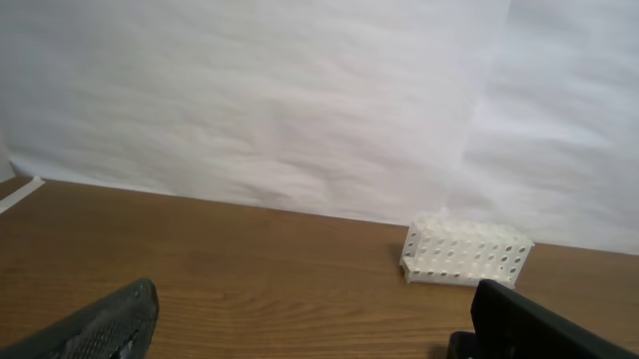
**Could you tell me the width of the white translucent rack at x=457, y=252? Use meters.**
Approximately 0.100 meters

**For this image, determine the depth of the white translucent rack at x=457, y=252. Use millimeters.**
Approximately 496 millimeters

